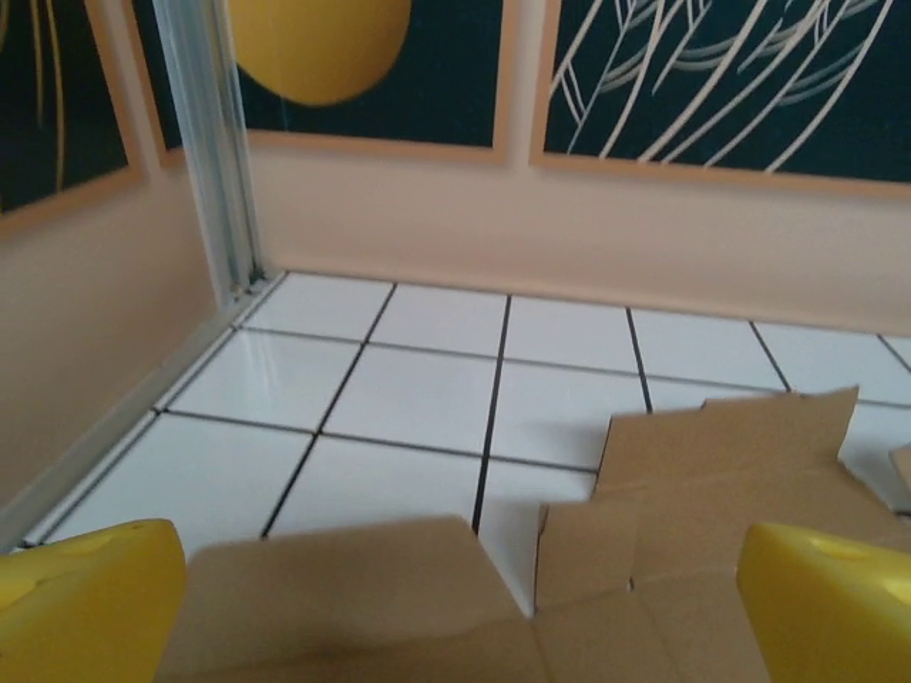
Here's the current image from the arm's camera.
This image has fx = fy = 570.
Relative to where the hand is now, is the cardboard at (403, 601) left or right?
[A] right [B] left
[B] left
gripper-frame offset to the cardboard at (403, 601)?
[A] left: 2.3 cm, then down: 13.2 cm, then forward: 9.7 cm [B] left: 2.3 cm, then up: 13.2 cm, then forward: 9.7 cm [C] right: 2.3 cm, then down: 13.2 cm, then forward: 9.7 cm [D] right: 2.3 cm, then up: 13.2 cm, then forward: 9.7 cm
[A] left: 2.3 cm, then down: 13.2 cm, then forward: 9.7 cm
